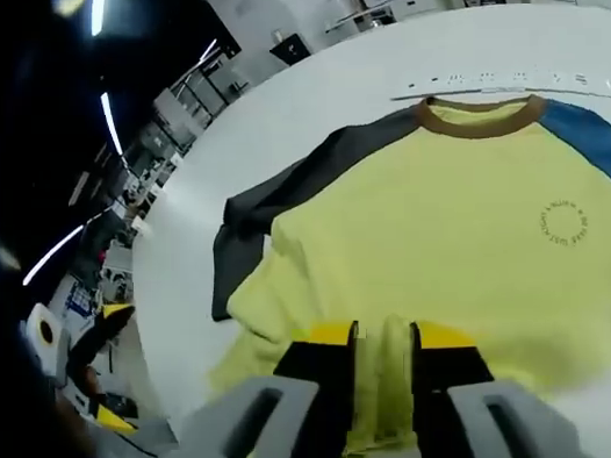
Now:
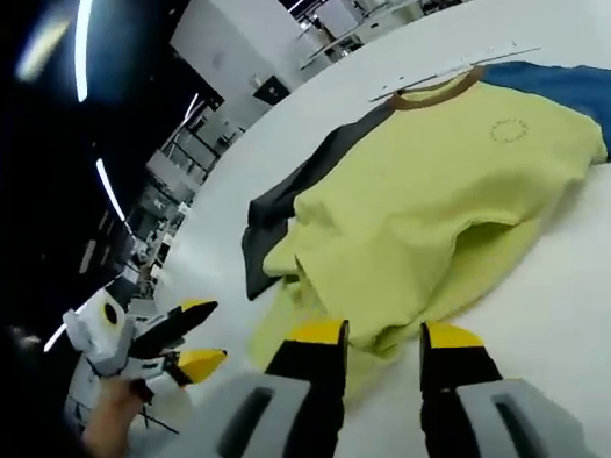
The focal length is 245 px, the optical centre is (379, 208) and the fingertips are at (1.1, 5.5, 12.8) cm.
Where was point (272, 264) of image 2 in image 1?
[235, 307]
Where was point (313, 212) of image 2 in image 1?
[290, 247]
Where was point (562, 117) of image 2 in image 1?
out of view
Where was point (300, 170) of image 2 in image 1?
[290, 172]
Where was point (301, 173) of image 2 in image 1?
[291, 177]
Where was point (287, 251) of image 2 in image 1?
[255, 291]
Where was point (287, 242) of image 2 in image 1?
[258, 276]
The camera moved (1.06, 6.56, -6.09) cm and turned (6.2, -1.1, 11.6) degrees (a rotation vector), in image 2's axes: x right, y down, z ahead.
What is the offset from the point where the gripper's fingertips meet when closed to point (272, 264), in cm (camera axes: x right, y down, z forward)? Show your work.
In image 1: (235, 307)
Lens distortion: too large to triangulate
Depth by eye ≈ 22.3 cm
Right of the camera ≈ -10.7 cm
Down from the camera ≈ 5.6 cm
Offset = (right, down, depth) − fingertips = (-10.7, 5.6, 22.3) − (1.1, 5.5, 12.8) = (-11.8, 0.1, 9.5) cm
Between the fingers? no
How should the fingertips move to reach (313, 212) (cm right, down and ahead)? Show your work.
In image 1: (290, 247)
Lens distortion: small
Without the rotation = (290, 247) rotated by (-6.2, 1.1, -11.6) degrees = (305, 291)
Shift in y = 291 − 212 = 79 px
Pixels from centre = 291 − 208 = 83 px
Depth = (focal length × move down − pixels from centre × move ahead) ÷ shift = (245 × 6.56 − 83 × (-6.09)) ÷ 79 = (1607.2 − (-505.47)) ÷ 79 = 2112.67 ÷ 79 = 26.7 cm
Right of the camera ≈ -7.5 cm
Down from the camera ≈ 0.5 cm
Offset = (right, down, depth) − fingertips = (-7.5, 0.5, 26.7) − (1.1, 5.5, 12.8) = (-8.6, -5.0, 13.9) cm
Between the fingers? no
